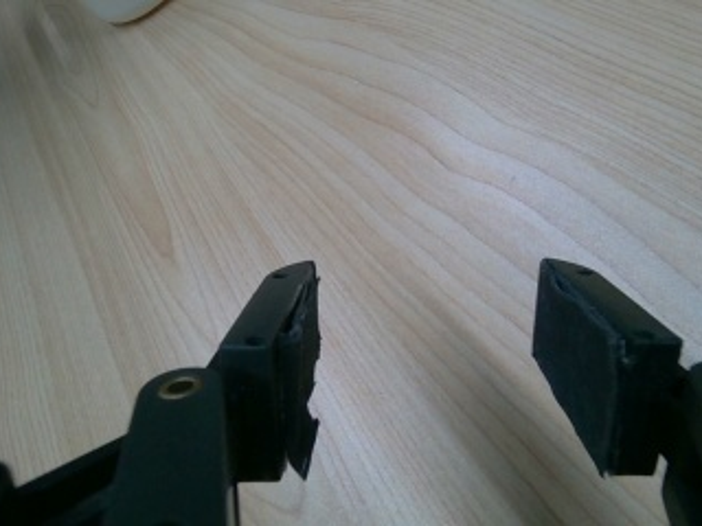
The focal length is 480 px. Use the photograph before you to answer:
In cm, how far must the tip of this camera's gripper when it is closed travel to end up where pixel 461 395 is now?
4.4

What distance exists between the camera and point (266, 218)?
0.652 ft

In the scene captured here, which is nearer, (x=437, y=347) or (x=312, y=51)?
(x=437, y=347)

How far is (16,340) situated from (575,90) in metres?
0.256

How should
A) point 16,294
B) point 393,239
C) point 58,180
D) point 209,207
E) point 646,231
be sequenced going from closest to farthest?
point 646,231 → point 393,239 → point 209,207 → point 16,294 → point 58,180

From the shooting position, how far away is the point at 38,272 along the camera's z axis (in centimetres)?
23.7

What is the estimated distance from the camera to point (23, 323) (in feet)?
0.737

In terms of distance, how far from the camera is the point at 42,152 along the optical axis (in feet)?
0.947

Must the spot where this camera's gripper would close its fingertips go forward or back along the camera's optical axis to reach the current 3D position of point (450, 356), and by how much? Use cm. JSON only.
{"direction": "forward", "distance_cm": 3.3}

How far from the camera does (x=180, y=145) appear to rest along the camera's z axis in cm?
24.3

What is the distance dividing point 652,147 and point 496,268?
66 mm

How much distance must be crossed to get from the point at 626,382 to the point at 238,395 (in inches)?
2.24

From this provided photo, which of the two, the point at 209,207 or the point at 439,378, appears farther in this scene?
the point at 209,207

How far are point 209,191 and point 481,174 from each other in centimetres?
12.1

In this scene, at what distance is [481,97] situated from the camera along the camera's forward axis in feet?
0.614

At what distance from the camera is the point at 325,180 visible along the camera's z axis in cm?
19.6

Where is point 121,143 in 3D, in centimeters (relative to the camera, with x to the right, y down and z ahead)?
(-12.1, -6.4, 26.3)

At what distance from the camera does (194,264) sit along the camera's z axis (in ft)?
0.664

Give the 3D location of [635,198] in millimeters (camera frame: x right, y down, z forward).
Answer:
(91, -21, 145)

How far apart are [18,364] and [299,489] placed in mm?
146

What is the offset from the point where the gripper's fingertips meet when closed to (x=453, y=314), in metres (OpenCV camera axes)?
(0.015, 0.010, 0.039)

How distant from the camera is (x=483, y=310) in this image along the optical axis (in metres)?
0.147

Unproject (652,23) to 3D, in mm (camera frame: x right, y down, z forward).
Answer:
(115, -92, 172)

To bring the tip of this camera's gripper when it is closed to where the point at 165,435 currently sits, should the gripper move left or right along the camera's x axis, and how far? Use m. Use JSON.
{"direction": "left", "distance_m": 0.040}

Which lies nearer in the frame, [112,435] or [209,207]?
[112,435]

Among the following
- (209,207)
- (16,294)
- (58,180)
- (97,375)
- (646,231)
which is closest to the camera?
(646,231)

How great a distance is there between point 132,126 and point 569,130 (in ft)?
0.731
